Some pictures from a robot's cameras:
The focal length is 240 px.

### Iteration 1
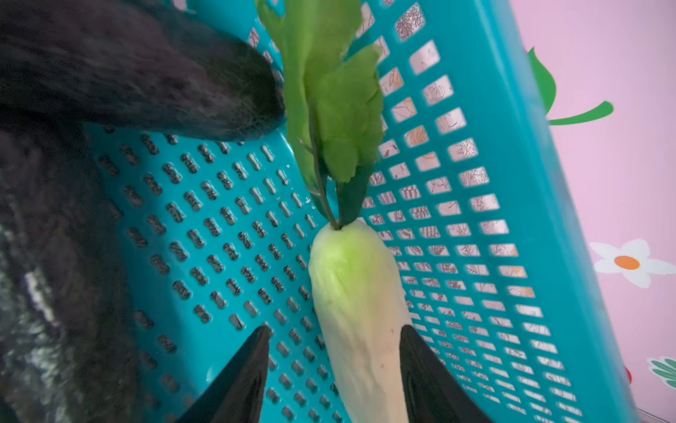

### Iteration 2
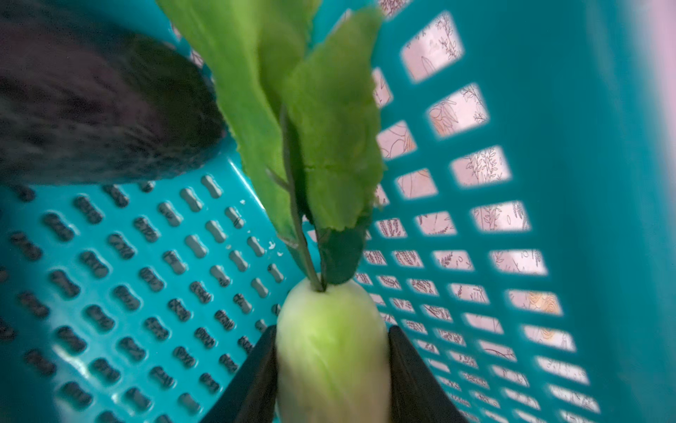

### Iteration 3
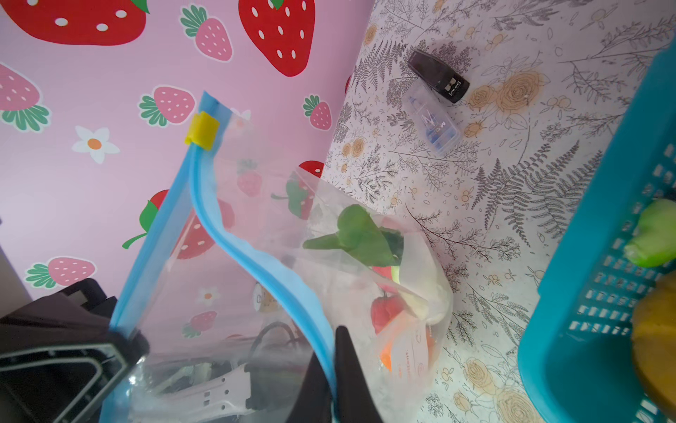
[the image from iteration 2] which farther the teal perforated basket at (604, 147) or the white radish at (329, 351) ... white radish
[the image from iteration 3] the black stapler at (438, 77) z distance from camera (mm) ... 308
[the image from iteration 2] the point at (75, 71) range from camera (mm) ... 50
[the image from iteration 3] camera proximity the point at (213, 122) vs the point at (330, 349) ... point at (330, 349)
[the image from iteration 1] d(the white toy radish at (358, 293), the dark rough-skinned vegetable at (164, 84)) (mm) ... 103
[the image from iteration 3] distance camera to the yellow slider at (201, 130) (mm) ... 98
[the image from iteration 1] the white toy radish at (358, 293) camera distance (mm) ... 108
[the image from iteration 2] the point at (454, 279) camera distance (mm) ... 63
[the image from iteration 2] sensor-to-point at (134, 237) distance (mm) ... 89
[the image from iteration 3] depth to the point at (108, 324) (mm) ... 112
